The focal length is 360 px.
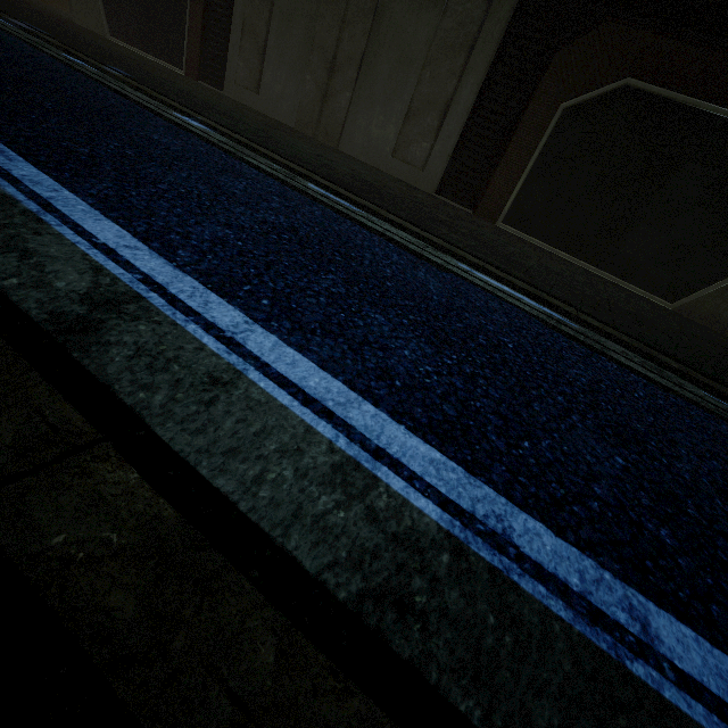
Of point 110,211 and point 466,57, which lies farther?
point 466,57

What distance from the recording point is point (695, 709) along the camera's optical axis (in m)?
1.00

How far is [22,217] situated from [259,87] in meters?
11.8

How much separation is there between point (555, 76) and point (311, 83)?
20.1ft

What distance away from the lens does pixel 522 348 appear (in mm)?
2777

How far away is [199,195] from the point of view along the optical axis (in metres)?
2.98

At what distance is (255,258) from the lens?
2357 millimetres

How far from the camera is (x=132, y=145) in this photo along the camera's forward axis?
346 cm

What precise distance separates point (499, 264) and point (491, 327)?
2.41 meters

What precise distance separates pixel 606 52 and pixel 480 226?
3.87 metres

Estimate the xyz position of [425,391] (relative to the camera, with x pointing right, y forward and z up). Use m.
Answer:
(0.31, 1.80, -0.14)

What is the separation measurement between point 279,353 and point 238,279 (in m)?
0.69

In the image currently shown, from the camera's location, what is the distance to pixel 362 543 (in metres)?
1.05

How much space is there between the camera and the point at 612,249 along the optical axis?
7.92 m

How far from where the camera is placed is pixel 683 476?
2.05 metres

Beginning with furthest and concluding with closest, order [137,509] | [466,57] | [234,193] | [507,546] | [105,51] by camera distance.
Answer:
[105,51] → [466,57] → [234,193] → [507,546] → [137,509]

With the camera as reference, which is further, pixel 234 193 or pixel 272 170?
pixel 272 170

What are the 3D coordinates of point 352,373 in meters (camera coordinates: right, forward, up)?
(-0.06, 1.70, -0.05)

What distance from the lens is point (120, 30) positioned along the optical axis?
12766mm

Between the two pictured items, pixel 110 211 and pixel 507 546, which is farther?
pixel 110 211

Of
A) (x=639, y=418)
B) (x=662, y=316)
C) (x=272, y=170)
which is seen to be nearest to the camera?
(x=639, y=418)

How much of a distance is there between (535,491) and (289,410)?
3.43 feet

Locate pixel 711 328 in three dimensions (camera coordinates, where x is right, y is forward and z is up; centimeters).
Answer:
(715, 749, 74)
